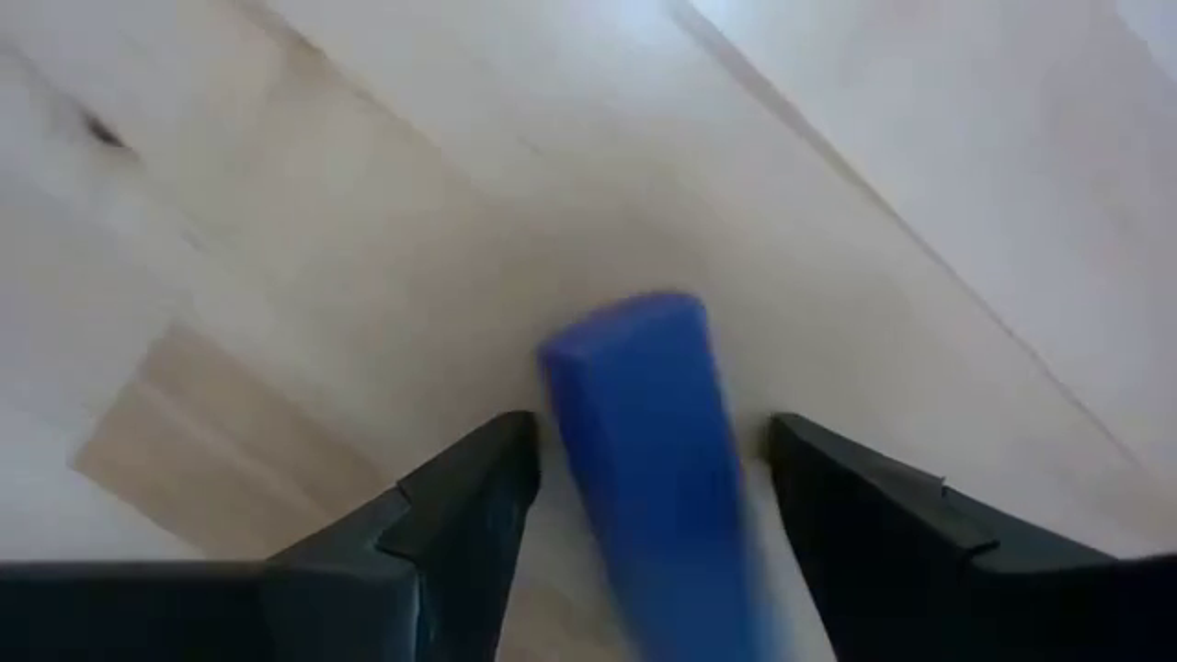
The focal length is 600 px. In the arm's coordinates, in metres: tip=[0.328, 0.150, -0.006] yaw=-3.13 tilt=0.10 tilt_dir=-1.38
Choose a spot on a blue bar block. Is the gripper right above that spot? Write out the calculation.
Blue bar block: pixel (642, 433)
Where the gripper would land: (658, 434)
Offset right in the image ≈ -0.004 m
Offset up in the image ≈ 0.005 m
Image right, in the arm's axes = (cos(yaw), sin(yaw)) = (cos(-3.13), sin(-3.13)) = (-1.000, -0.012)
Image up, in the arm's axes = (-sin(yaw), cos(yaw)) = (0.012, -1.000)
Move = offset right × image right + offset up × image up = -0.004 × (-1.000, -0.012) + 0.005 × (0.012, -1.000) = (0.004, -0.005) m
Target = tip + move = (0.328, 0.150) + (0.004, -0.005) = (0.332, 0.145) m
Distance to move = √(0.004² + (-0.005)²) = 0.006 m
Lined up (within 0.02 m)? 0.006 < 0.02, so yes
